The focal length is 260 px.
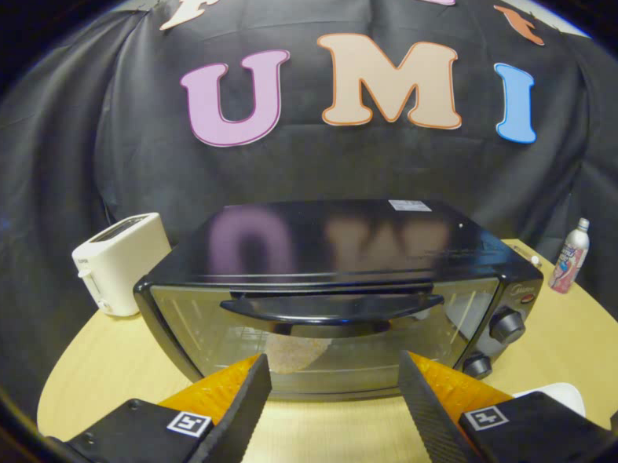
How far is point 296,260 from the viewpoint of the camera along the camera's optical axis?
180 millimetres

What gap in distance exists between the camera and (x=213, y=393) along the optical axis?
0.283 ft

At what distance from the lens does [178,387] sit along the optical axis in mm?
235

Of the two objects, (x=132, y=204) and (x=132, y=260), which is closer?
(x=132, y=260)

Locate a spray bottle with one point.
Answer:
(570, 257)

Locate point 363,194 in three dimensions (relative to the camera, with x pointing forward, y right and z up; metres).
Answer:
(0.610, 0.131, 0.106)

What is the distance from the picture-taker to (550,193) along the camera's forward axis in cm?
54.0

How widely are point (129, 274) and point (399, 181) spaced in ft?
2.013

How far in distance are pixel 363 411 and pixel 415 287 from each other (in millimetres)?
186

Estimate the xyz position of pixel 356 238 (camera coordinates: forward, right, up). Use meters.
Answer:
(0.210, 0.039, -0.006)

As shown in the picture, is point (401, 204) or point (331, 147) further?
point (331, 147)

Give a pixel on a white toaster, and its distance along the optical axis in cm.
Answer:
[119, 261], 33.9 cm

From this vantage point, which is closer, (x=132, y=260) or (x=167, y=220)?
(x=132, y=260)

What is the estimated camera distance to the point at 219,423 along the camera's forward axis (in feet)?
0.206

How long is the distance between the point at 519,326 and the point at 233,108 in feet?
2.278

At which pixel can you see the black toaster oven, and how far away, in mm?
(338, 296), 146 mm

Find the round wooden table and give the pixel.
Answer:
(557,344)

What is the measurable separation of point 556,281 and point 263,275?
0.629m

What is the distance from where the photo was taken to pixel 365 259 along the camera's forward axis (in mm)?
175

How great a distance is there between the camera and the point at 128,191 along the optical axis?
2.155 feet

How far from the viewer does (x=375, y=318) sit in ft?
0.420
